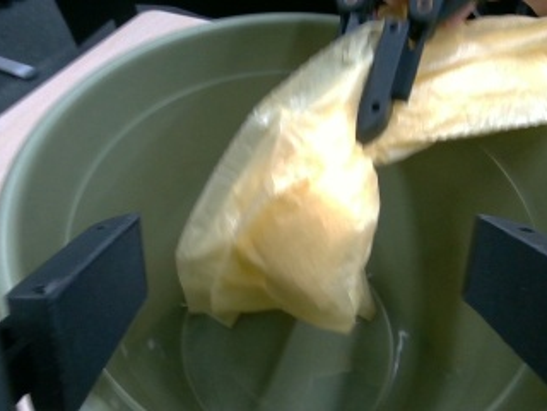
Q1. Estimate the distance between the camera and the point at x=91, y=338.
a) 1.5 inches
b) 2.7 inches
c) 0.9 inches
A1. b) 2.7 inches

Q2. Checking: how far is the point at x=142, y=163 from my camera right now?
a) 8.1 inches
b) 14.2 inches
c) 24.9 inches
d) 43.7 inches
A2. a) 8.1 inches

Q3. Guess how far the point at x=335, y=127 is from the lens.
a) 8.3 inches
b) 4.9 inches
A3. b) 4.9 inches

